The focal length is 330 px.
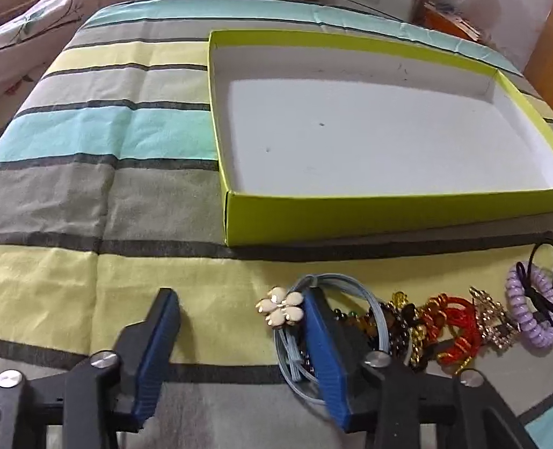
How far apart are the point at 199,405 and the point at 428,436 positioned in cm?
9.4

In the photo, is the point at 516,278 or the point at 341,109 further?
the point at 341,109

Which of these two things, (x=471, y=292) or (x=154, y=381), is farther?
(x=471, y=292)

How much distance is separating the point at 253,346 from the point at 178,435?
0.147 feet

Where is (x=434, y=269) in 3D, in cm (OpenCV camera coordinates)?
(8.0, 2.3, 15.1)

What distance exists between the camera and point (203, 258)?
13.4cm

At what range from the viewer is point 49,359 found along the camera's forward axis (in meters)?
0.096

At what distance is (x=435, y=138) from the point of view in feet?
0.684

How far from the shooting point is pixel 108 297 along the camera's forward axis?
117 mm

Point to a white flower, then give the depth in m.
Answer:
(281, 305), 0.120 m

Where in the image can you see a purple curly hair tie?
[533, 313]

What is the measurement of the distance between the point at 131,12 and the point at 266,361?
13.69 inches

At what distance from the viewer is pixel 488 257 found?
0.161m

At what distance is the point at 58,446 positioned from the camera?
80mm

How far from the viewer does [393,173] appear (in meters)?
0.181

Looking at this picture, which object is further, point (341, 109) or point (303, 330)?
point (341, 109)

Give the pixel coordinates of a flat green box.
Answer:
(386, 219)

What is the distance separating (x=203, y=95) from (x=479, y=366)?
0.222 meters

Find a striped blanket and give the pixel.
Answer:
(74, 179)

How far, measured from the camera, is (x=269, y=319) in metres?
0.119

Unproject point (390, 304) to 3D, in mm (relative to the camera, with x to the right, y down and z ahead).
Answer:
(48, 33, 129)
